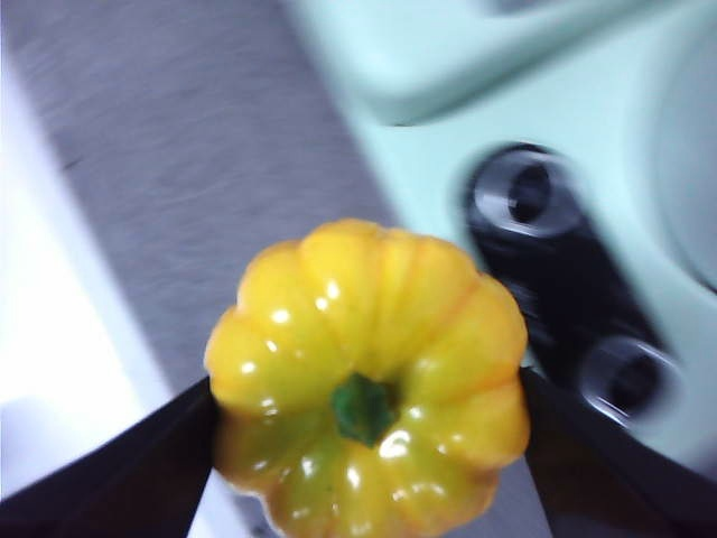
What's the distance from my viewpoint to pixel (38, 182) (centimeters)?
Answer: roughly 28.0 centimeters
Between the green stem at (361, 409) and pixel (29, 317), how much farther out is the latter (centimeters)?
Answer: roughly 18.5 centimeters
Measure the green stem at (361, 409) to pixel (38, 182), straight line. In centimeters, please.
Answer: roughly 27.1 centimeters
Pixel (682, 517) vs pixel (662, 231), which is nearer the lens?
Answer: pixel (682, 517)
